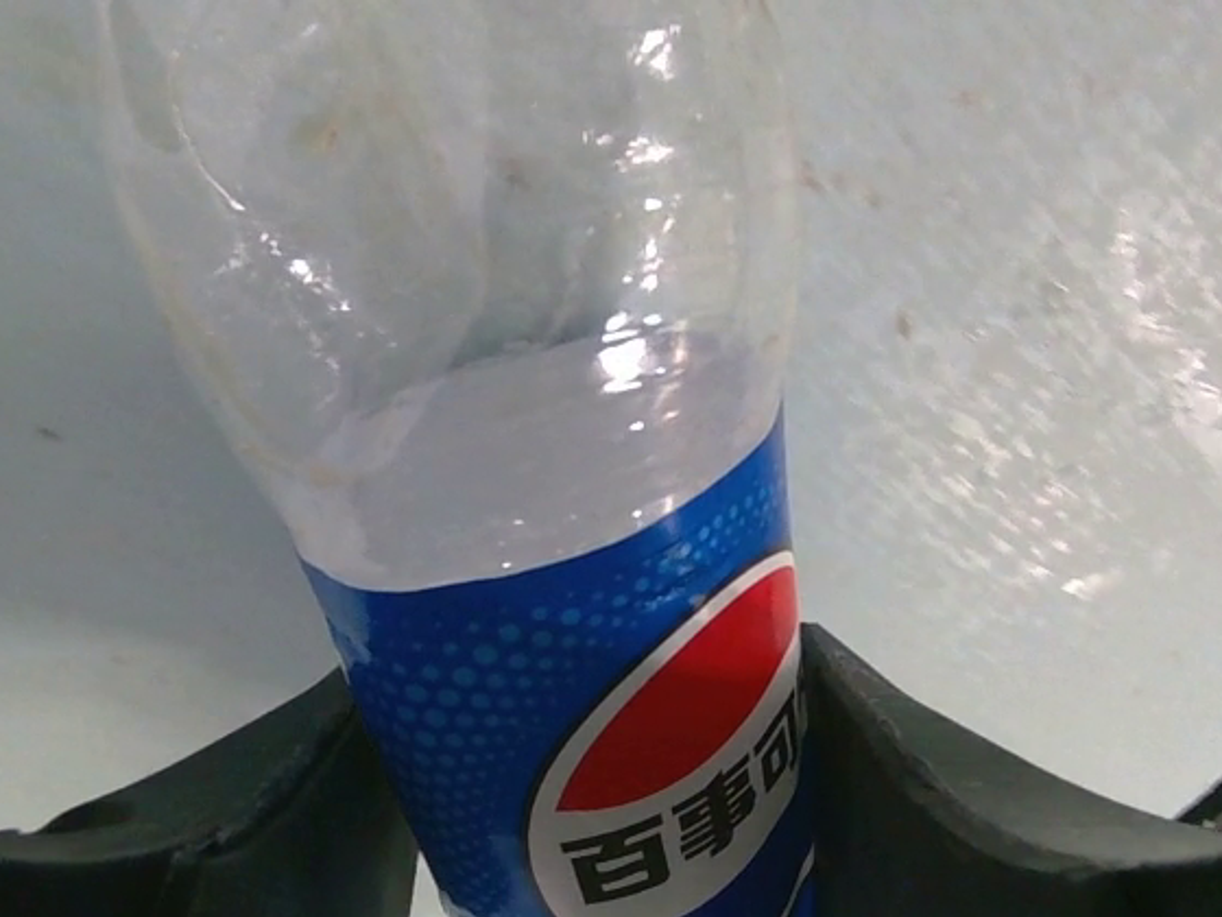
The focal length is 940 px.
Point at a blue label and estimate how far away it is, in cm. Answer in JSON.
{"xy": [574, 688], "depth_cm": 9.3}
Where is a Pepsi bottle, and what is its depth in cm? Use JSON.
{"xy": [459, 197], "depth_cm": 11.7}
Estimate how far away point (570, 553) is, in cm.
8.8
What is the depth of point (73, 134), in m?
0.107
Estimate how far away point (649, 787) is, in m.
0.100
